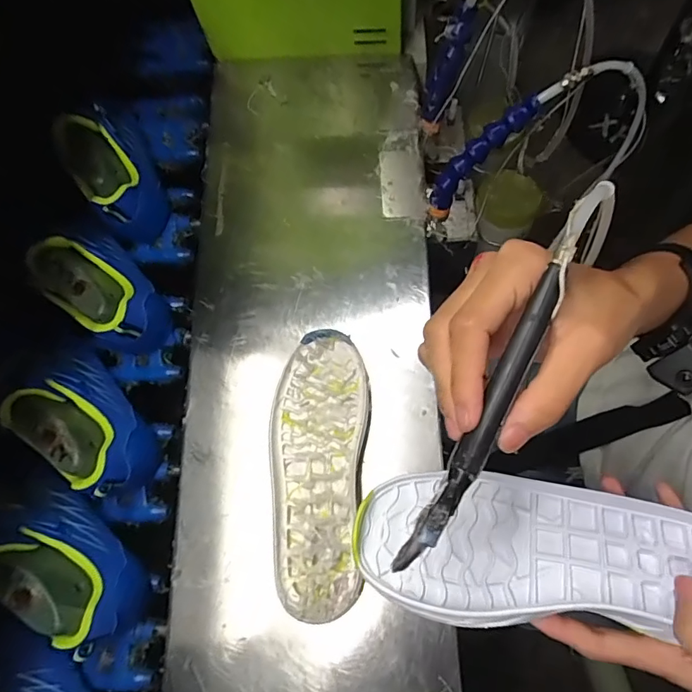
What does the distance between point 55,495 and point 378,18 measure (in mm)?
594

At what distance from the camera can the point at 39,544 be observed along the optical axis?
1.406 feet

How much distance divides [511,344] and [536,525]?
0.527 feet

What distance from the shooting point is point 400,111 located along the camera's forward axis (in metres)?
0.586

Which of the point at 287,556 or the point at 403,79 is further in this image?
the point at 403,79

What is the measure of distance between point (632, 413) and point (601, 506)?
8.04 inches

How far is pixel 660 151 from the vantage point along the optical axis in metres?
0.800

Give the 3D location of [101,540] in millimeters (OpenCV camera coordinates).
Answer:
(-213, 171, 462)

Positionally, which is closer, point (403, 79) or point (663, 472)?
point (663, 472)

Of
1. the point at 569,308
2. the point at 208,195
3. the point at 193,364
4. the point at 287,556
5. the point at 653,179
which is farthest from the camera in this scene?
the point at 653,179

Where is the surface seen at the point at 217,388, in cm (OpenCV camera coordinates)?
(-12.2, 4.1, 49.6)

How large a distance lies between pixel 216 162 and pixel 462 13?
1.002 feet

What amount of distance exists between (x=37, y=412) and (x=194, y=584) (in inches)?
7.75

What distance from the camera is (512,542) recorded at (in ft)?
1.014

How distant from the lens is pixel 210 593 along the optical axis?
0.439 metres

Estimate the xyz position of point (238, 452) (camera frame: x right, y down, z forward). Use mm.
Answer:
(-99, 99, 476)

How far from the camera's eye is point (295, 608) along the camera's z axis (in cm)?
40.6

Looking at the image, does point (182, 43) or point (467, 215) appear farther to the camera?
point (182, 43)

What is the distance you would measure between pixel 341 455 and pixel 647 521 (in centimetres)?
24.6

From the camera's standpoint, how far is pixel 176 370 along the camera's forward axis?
0.547m

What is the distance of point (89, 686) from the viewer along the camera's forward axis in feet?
1.487

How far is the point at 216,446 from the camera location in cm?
47.8

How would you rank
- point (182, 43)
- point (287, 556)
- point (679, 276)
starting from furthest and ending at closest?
point (182, 43)
point (287, 556)
point (679, 276)
